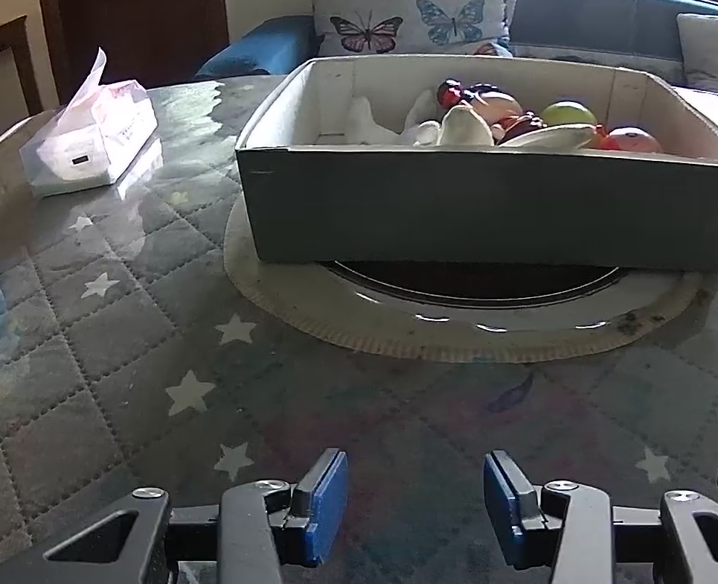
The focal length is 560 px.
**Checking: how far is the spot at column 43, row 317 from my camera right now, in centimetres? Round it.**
It's roughly 28 centimetres from the lens.

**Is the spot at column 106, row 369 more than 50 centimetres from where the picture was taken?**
no

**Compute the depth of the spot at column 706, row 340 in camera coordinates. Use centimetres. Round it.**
It's about 23 centimetres away.

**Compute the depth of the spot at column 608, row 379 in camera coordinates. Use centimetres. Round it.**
That's 22 centimetres.

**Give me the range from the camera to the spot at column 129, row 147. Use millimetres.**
445 millimetres.

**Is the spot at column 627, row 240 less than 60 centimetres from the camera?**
yes

